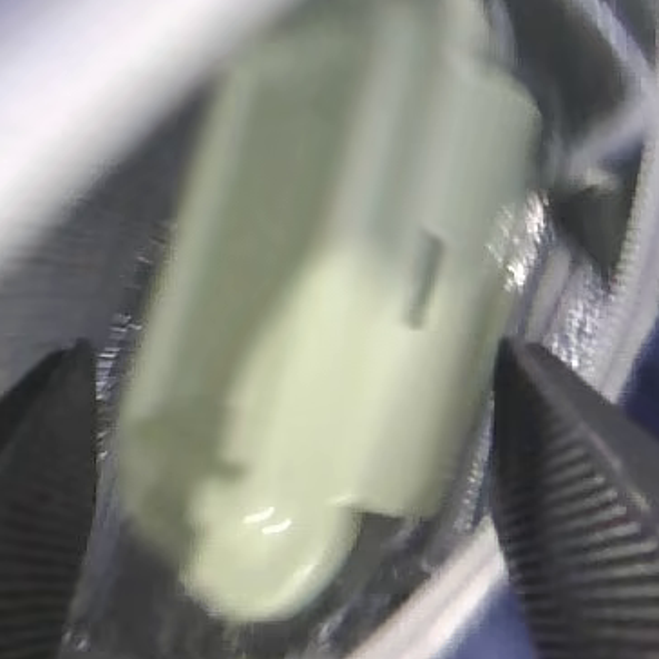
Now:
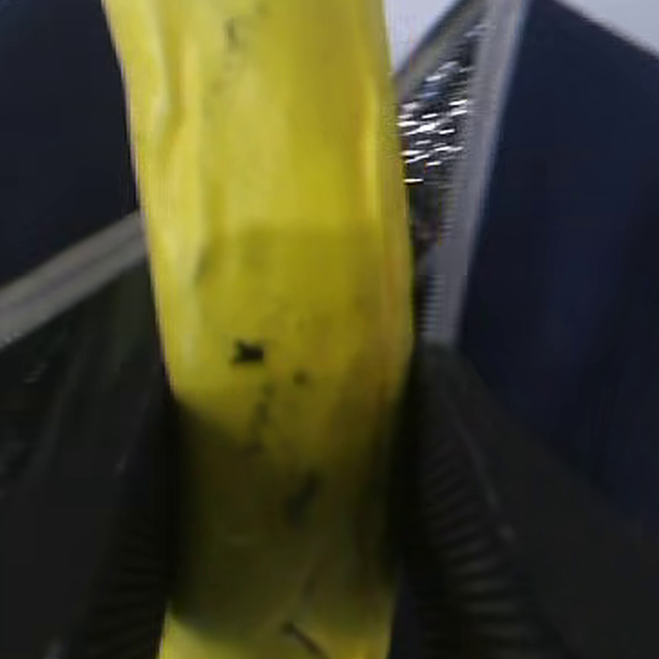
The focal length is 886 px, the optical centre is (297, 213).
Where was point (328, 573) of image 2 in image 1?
moved
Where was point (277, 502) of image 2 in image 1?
moved
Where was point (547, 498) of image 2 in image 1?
on the gripper
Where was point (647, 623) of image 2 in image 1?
on the gripper
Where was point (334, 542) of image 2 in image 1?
moved
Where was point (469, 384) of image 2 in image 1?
on the gripper
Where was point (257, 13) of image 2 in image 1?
out of view
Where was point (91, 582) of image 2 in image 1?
on the gripper
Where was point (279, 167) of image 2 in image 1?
out of view
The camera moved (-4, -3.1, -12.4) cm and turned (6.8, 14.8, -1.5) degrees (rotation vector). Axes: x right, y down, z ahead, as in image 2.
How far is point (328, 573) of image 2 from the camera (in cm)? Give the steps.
Same point in image 1: it moved, so can't triangulate
Depth by eye ≈ 10.5 cm
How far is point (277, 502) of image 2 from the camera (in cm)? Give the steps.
Same point in image 1: it moved, so can't triangulate
Depth by eye ≈ 10.0 cm
